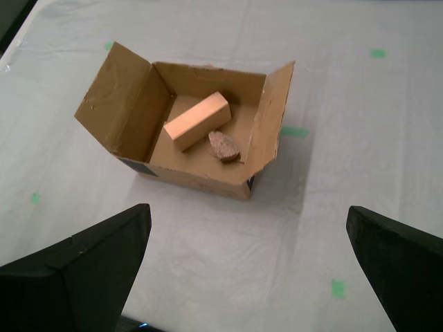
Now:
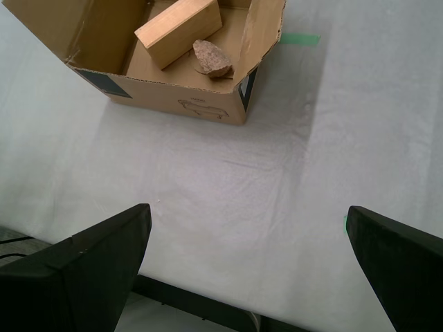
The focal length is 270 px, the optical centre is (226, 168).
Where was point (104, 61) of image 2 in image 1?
[137, 146]
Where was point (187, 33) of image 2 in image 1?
[204, 126]
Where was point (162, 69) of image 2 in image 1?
[182, 151]
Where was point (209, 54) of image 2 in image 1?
[221, 143]
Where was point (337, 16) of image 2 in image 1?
[321, 114]
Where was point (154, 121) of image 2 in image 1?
[174, 194]
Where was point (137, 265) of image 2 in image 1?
on the gripper
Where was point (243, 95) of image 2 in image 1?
[249, 181]
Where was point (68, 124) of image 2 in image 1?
[102, 194]
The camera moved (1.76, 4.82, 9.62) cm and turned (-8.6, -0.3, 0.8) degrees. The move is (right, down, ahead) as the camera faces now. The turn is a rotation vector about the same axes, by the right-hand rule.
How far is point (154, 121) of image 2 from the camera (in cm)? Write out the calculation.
In image 1: (174, 194)
Lens distortion: small
Corrected for the turn = (174, 194) rotated by (8.6, 0.3, -0.8) degrees = (176, 154)
Parallax in y = 154 - 121 = 33 px
Pixels from centre = 154 - 168 = -14 px
Depth = (focal length * move down - pixels from centre * move ahead) / parallax = (270 * 4.82 - (-14) * 9.62) / 33 = (1301.4 - (-134.68)) / 33 = 1436.08 / 33 = 43.5 cm
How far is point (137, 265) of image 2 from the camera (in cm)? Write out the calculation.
In image 1: it moves with the camera, so can't triangulate
Depth by eye: about 9.4 cm
